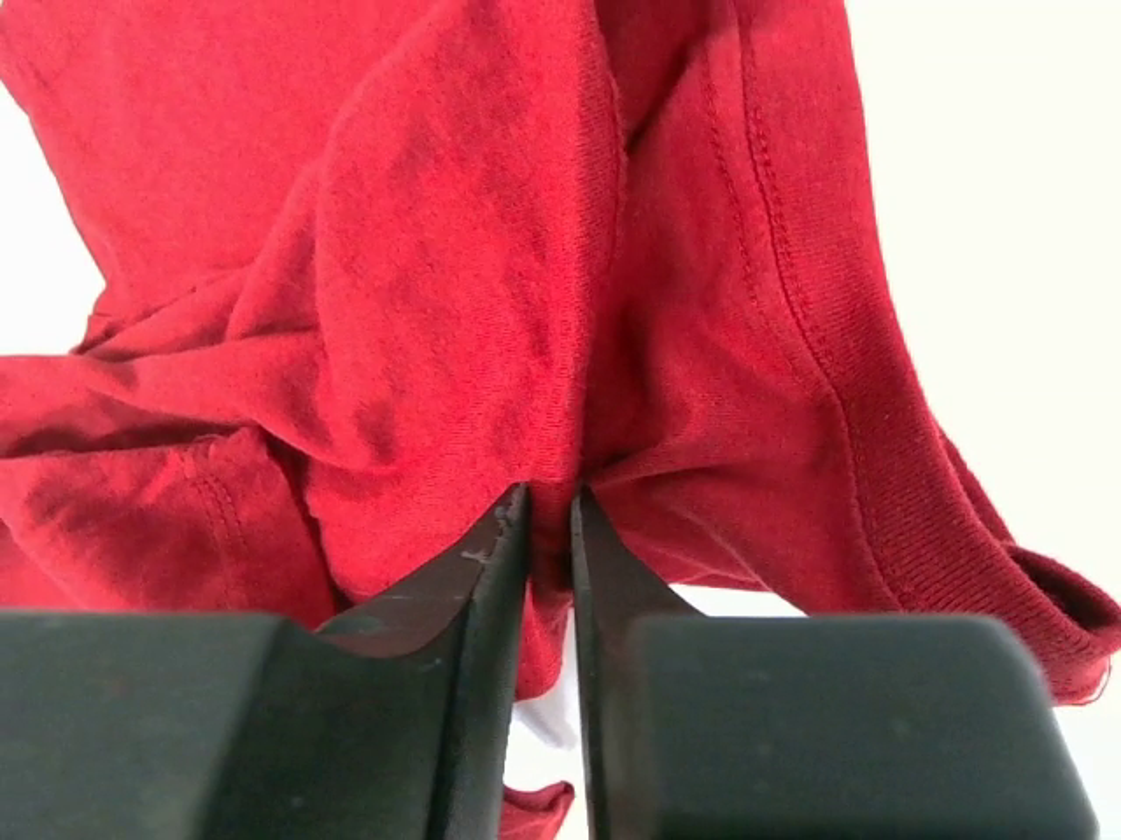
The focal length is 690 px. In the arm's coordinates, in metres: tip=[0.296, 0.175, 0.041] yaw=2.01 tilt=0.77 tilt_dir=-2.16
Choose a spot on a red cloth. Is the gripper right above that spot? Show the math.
Red cloth: pixel (433, 252)
Where the gripper would land: (549, 503)
Error right in the image ≈ -0.027 m
Error up in the image ≈ 0.053 m
Image right, in the arm's axes = (cos(yaw), sin(yaw)) = (cos(2.01), sin(2.01)) = (-0.425, 0.905)
Image up, in the arm's axes = (-sin(yaw), cos(yaw)) = (-0.905, -0.425)
Move = error right * image right + error up * image up = -0.027 * (-0.425, 0.905) + 0.053 * (-0.905, -0.425) = (-0.036, -0.047) m
New position = tip + move = (0.296, 0.175) + (-0.036, -0.047) = (0.260, 0.128) m
Length of the move = sqrt((-0.036)^2 + (-0.047)^2) = 0.059 m
Lined up (within 0.02 m)? 0.059 >= 0.02, so no
